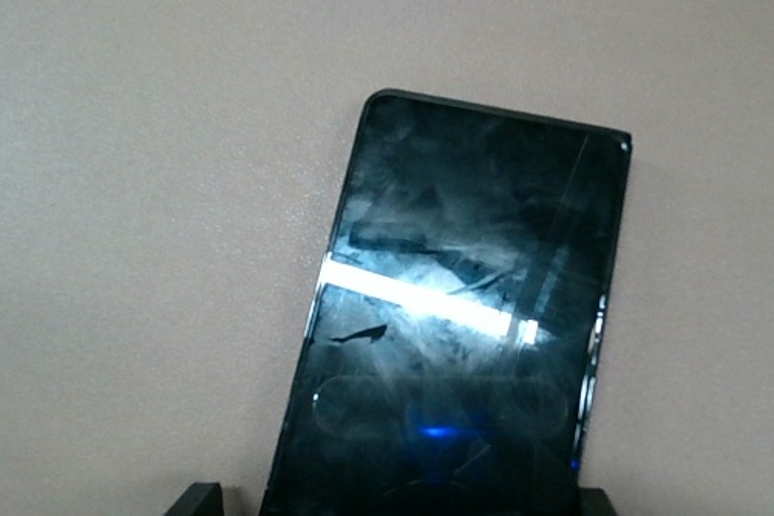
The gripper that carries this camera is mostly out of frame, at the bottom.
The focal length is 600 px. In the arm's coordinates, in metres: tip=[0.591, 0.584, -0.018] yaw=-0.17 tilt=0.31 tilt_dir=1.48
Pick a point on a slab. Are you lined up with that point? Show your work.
Slab: pixel (454, 407)
Going straight down, the gripper lands at: (403, 502)
Error right in the picture ≈ 0.014 m
Error up in the picture ≈ 0.026 m
Picture right, in the arm's axes = (cos(yaw), sin(yaw)) = (cos(-0.17), sin(-0.17)) = (0.986, -0.169)
Picture up, in the arm's axes = (-sin(yaw), cos(yaw)) = (0.169, 0.986)
Move = error right · picture right + error up · picture up = 0.014 · (0.986, -0.169) + 0.026 · (0.169, 0.986) = (0.018, 0.023) m
Target = tip + move = (0.591, 0.584) + (0.018, 0.023) = (0.609, 0.607) m
Length of the move = √(0.018² + 0.023²) = 0.029 m
Lined up (within 0.02 m)? 0.029 ≥ 0.02, so no
